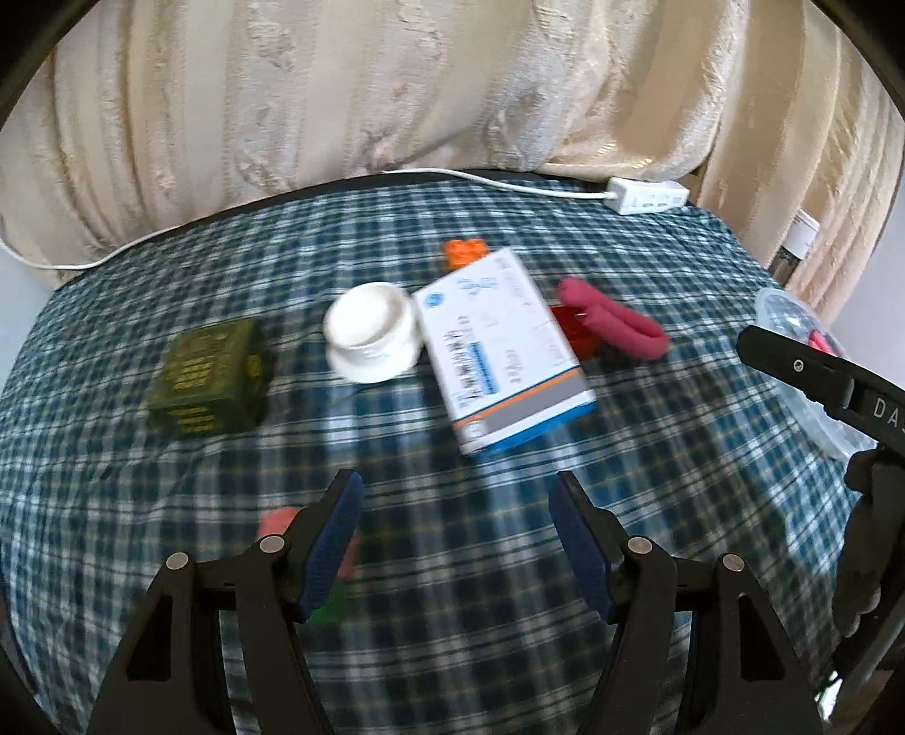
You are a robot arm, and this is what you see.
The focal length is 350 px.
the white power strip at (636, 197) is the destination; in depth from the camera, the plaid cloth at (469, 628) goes farther
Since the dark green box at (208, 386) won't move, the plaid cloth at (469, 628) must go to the left in the image to meet it.
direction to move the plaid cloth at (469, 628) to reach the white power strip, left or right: right
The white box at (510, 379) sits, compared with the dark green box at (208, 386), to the right in the photo.
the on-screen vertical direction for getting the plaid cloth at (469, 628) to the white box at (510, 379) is up
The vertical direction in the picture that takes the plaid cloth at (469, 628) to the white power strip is up.
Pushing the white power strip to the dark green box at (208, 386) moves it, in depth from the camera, closer
